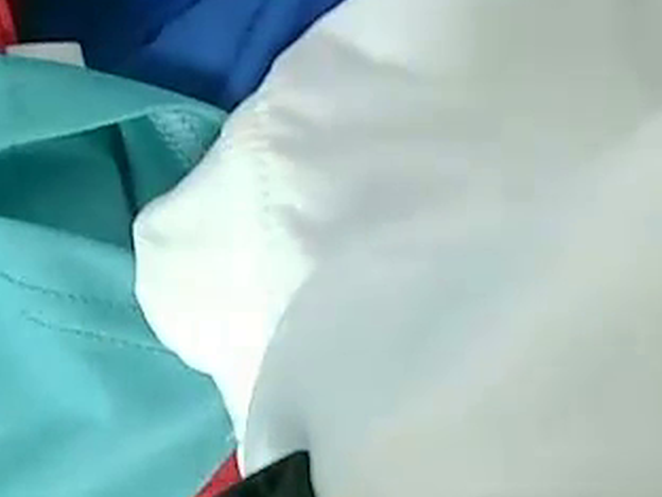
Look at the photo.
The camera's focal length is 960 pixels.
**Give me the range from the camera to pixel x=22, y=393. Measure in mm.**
192

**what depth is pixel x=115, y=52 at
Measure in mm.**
223

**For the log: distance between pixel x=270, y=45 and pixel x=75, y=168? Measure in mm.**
49

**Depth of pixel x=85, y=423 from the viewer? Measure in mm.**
191

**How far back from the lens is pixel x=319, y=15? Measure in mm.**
213

